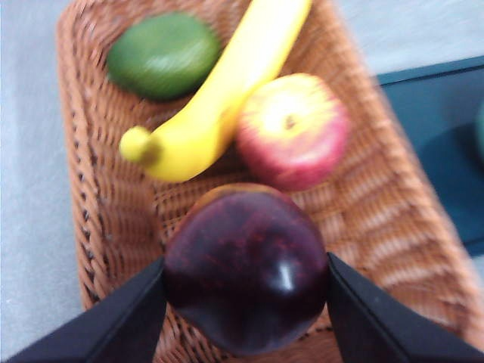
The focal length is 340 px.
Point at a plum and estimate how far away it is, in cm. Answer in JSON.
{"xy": [243, 268], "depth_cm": 9.4}
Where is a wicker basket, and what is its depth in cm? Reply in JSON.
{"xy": [83, 196], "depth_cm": 19.2}
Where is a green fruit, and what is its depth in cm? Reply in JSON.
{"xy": [163, 55], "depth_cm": 23.1}
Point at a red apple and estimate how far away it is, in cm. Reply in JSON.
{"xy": [293, 130], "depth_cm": 19.5}
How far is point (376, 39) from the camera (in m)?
0.320
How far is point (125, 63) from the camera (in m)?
0.237
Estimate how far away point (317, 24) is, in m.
0.253
